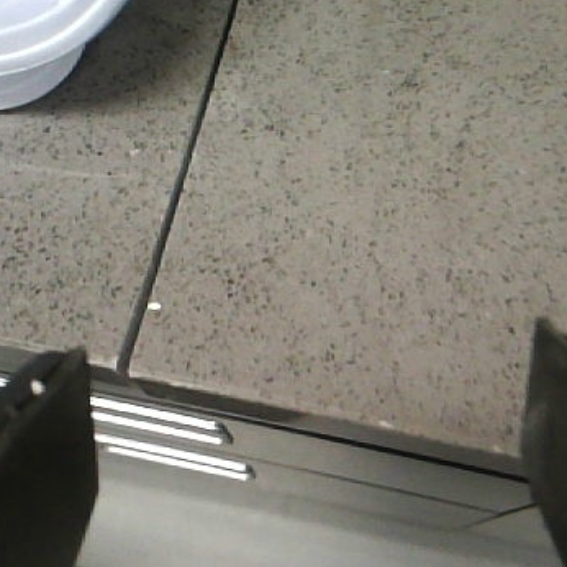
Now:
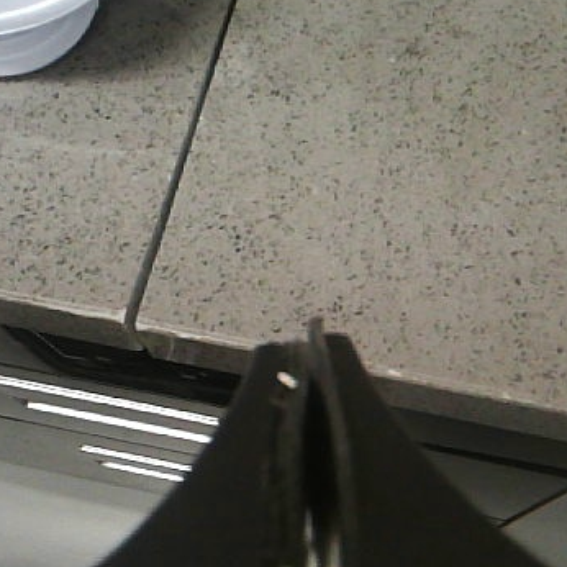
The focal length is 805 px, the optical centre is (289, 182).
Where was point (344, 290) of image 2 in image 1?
[337, 338]
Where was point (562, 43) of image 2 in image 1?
[564, 75]
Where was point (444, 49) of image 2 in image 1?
[443, 82]
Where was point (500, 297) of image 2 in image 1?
[494, 346]
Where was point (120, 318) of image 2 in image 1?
[112, 365]
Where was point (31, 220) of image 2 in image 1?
[23, 262]
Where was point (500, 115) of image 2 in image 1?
[498, 153]
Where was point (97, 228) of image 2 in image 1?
[89, 271]
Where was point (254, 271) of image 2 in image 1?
[247, 317]
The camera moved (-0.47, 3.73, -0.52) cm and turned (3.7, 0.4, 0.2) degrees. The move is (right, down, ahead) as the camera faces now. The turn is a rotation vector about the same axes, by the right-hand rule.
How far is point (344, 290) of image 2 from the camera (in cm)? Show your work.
Match in image 1: (337, 338)
Lens distortion: small
Without the rotation = (337, 338) rotated by (-3.7, -0.4, -0.2) degrees = (333, 392)
Disparity in y = 392 - 290 = 102 px
Pixels from centre = 392 - 182 = 210 px
Depth = (focal length * move down - pixels from centre * move ahead) / disparity = (805 * 3.73 - 210 * (-0.52)) / 102 = (3002.65 - (-109.2)) / 102 = 3111.85 / 102 = 30.5 cm
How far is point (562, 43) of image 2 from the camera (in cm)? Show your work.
Match in image 1: (564, 75)
Lens distortion: small
Without the rotation = (564, 75) rotated by (-3.7, -0.4, -0.2) degrees = (556, 127)
Disparity in y = 127 - 43 = 84 px
Pixels from centre = 127 - 182 = -55 px
Depth = (focal length * move down - pixels from centre * move ahead) / disparity = (805 * 3.73 - (-55) * (-0.52)) / 84 = (3002.65 - 28.6) / 84 = 2974.05 / 84 = 35.4 cm
